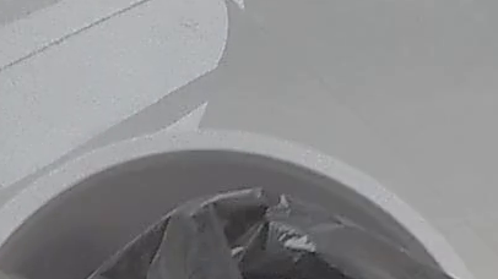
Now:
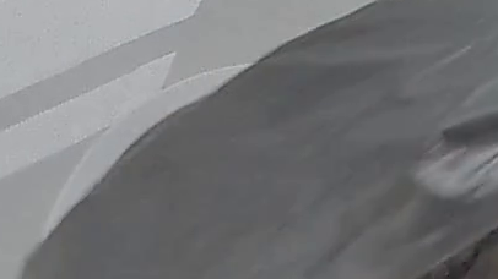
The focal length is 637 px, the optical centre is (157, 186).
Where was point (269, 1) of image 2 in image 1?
[241, 54]
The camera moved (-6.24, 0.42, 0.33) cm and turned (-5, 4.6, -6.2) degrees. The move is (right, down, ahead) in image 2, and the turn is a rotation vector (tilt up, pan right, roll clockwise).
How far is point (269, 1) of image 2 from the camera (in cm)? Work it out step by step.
In image 1: (241, 54)
Lens distortion: too large to triangulate
Depth ≈ 63.1 cm
